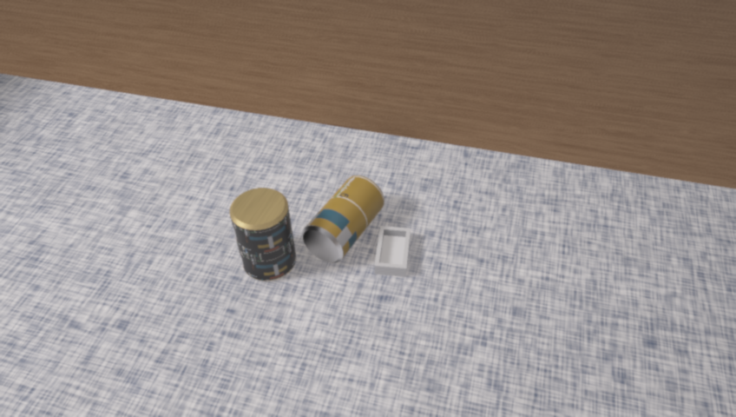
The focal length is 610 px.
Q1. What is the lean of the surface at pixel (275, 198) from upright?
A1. approx. 90°

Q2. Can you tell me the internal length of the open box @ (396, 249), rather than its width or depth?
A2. approx. 61 mm

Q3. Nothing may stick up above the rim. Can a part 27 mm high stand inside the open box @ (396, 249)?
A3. no

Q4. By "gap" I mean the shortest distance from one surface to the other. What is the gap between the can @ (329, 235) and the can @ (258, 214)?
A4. approx. 13 mm

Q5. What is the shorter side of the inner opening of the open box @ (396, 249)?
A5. approx. 32 mm

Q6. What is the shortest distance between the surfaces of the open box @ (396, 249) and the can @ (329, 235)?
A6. approx. 14 mm

